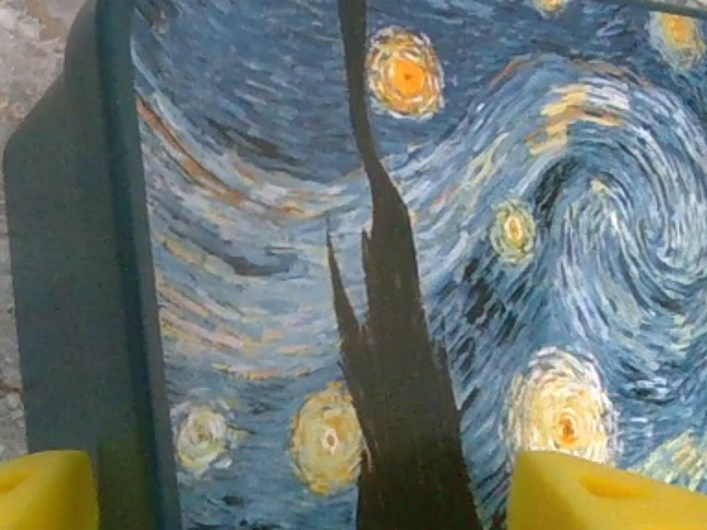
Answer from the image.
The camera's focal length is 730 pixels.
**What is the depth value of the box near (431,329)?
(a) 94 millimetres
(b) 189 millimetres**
a

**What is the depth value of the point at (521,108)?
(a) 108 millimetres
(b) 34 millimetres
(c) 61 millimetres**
a

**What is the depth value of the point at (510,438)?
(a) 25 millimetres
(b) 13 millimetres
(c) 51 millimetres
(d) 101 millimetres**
d

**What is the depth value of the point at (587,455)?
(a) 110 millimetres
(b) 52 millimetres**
a

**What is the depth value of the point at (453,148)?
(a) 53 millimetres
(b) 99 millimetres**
b

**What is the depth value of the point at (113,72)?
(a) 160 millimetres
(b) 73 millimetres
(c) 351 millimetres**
b

